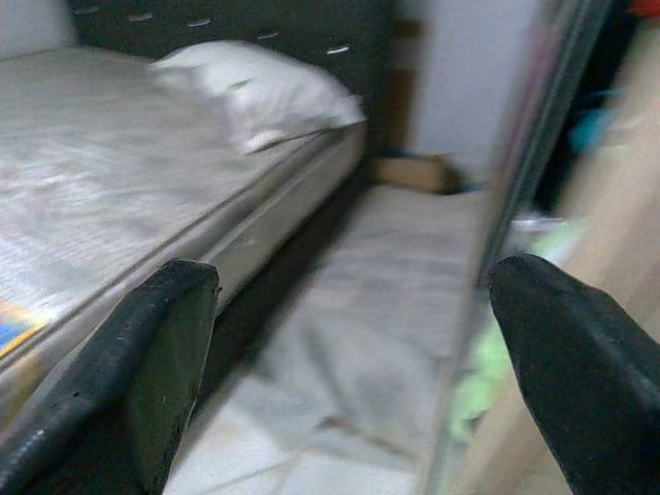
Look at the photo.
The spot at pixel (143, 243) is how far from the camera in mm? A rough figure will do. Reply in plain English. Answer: Along the camera's viewing axis, the spot at pixel (143, 243) is 679mm out.
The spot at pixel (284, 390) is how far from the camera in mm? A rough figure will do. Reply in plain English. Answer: Along the camera's viewing axis, the spot at pixel (284, 390) is 933mm out.
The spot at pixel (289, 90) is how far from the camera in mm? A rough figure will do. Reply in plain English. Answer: Along the camera's viewing axis, the spot at pixel (289, 90) is 1066mm out.
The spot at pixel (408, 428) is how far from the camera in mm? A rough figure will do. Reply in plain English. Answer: Along the camera's viewing axis, the spot at pixel (408, 428) is 882mm out.
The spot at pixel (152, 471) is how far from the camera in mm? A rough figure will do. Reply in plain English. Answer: Along the camera's viewing axis, the spot at pixel (152, 471) is 70mm out.
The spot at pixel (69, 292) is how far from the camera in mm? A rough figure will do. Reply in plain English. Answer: Along the camera's viewing axis, the spot at pixel (69, 292) is 587mm out.
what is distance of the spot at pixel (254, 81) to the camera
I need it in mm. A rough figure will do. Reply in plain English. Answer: The spot at pixel (254, 81) has a depth from the camera of 1080mm.
